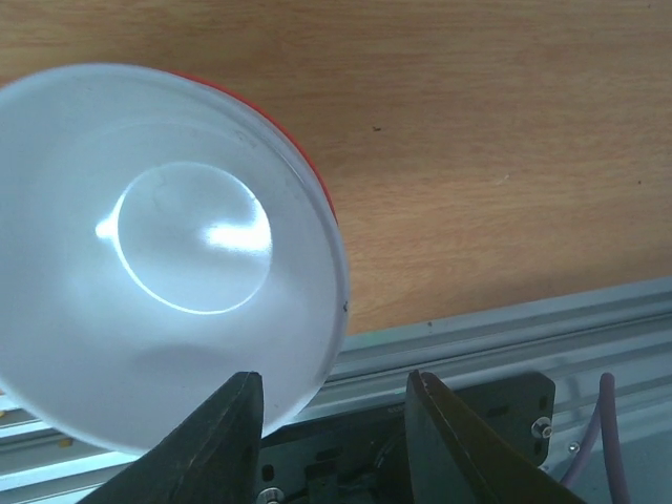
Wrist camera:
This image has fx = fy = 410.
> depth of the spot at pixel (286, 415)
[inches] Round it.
approx. 5 in
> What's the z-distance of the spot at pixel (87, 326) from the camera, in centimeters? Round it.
approx. 14 cm
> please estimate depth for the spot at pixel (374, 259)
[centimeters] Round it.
approx. 22 cm
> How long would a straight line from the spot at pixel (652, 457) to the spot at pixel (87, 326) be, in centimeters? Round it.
approx. 42 cm
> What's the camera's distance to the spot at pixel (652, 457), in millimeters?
approx. 332 mm
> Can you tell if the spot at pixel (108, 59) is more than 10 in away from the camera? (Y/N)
N
